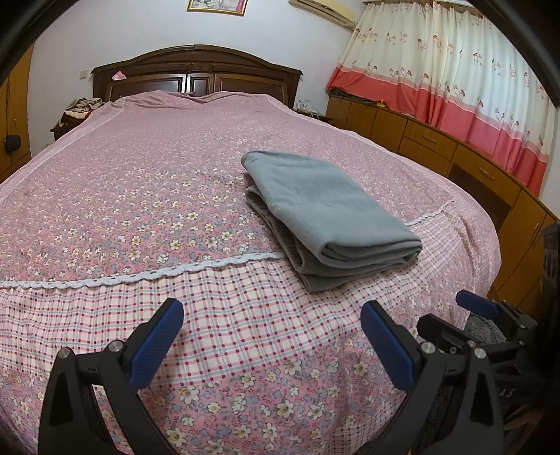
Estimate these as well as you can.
(1) What's the 3D distance point (169, 271) to point (194, 335)?
A. 5cm
B. 3cm
C. 7cm
D. 10cm
Solution: C. 7cm
(2) Find the depth of point (176, 267).
A. 10cm
B. 6cm
C. 19cm
Solution: C. 19cm
(3) Measure how far point (144, 311) and point (176, 267) are from each other.
A. 3cm
B. 6cm
C. 1cm
D. 2cm
Solution: B. 6cm
